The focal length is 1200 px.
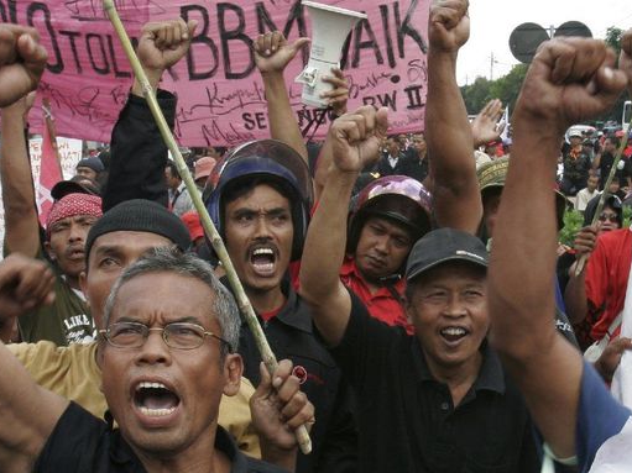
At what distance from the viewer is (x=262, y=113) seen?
565cm

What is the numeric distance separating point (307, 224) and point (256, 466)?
1523mm

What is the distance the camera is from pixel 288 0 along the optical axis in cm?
558

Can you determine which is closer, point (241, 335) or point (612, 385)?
point (241, 335)

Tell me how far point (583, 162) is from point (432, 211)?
63.0ft

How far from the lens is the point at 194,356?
2.58m

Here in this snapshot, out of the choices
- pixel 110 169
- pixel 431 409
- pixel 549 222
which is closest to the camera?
pixel 549 222

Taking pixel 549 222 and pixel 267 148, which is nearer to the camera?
pixel 549 222

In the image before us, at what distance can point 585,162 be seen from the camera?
23.3 m

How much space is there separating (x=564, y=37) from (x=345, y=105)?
269cm

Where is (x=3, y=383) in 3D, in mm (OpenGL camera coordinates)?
(-632, -297, -2402)

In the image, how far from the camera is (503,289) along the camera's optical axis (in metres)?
2.21

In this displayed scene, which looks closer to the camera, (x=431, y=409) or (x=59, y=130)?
(x=431, y=409)

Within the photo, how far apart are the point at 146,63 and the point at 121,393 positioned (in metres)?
1.94

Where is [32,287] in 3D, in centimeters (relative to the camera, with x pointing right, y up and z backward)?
(-60, -11, -253)

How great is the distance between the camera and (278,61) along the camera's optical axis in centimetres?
484

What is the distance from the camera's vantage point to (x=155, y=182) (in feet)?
13.7

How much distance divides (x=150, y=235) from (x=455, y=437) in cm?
104

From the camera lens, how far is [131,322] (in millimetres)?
2567

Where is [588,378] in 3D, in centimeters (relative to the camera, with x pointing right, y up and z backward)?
(52, -27, -228)

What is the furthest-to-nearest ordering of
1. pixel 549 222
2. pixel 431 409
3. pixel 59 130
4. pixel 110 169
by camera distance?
pixel 59 130 > pixel 110 169 > pixel 431 409 > pixel 549 222

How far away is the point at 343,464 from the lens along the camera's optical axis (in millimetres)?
3623

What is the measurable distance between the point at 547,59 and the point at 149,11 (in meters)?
3.72
